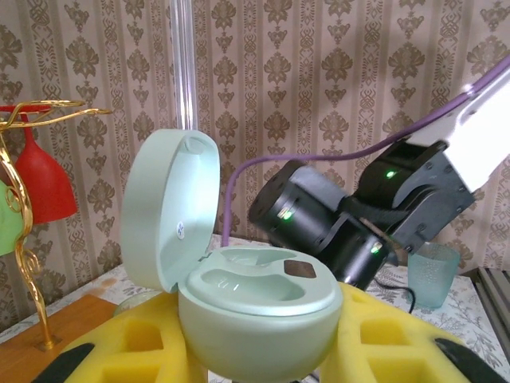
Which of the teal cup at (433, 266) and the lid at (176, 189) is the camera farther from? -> The teal cup.
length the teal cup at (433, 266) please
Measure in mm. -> Approximately 112 mm.
